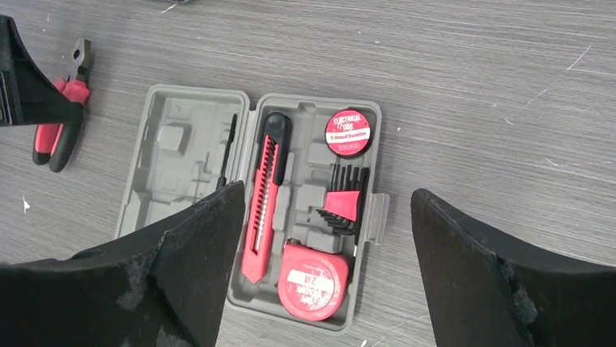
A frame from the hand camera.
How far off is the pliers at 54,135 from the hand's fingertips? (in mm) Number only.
409
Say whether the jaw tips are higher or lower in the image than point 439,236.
higher
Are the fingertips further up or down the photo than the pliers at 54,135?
down
